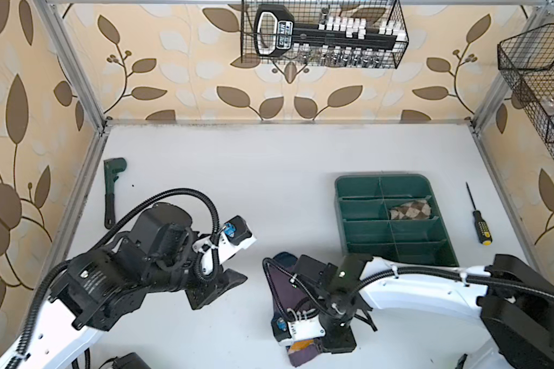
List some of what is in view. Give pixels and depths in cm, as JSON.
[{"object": "green pipe wrench black handle", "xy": [112, 166], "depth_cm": 110.1}, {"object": "black socket set holder", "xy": [333, 41], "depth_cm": 84.6}]
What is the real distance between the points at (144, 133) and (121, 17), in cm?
35.7
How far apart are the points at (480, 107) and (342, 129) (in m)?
0.42
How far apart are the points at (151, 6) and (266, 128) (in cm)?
46.7
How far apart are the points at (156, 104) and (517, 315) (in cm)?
104.6
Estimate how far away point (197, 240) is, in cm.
60.4
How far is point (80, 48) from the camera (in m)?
1.07
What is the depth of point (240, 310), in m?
0.86
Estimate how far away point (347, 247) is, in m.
0.87
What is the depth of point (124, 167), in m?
1.11
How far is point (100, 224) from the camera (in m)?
1.00
